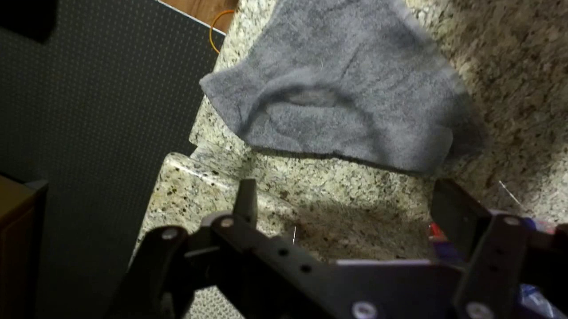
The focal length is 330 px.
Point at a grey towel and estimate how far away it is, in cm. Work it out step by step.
Location: (344, 89)
Endpoints: (201, 86), (463, 86)
Span in pixels = 463 − 201 = 262 px
Real span ≈ 40.3 cm
Distance from the camera = focal length × real span ÷ span in pixels = 330 × 40.3 ÷ 262 = 50.8 cm
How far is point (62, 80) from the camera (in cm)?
148.5
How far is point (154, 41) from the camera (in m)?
1.370
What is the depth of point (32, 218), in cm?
179.2
